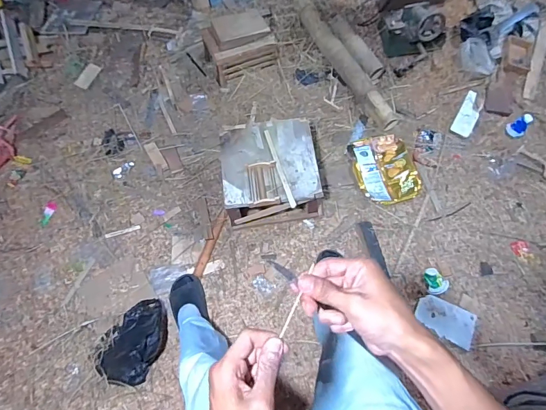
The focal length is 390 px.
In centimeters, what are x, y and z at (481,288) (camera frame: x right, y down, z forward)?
(65.7, 26.3, 123.6)

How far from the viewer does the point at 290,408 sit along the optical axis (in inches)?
41.09

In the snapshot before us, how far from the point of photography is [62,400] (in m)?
1.044

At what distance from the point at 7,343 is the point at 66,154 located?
2.178 feet

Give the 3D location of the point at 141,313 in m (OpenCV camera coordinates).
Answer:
(-0.384, 0.315, 1.139)

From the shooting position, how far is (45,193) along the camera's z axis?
4.462 feet

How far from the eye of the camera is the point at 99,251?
1271 mm

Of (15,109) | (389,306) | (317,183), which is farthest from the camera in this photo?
(15,109)

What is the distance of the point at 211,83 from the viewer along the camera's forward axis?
1569 mm

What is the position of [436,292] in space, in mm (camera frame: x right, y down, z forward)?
(513, 274, 1226)

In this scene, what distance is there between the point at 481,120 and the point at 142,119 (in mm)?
1307

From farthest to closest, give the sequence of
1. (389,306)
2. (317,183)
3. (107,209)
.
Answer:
(107,209)
(317,183)
(389,306)

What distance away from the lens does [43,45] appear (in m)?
1.591

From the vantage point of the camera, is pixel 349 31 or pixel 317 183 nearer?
pixel 317 183

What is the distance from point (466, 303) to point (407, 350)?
998 mm

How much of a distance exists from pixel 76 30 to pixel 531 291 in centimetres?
196.4

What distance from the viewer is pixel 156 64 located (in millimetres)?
1604

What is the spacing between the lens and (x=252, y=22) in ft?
4.740

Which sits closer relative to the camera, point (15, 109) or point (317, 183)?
point (317, 183)

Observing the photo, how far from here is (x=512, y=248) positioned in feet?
4.236

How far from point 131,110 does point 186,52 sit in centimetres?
33.8

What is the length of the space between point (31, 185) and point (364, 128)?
122.2 centimetres

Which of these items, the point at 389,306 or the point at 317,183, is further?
the point at 317,183
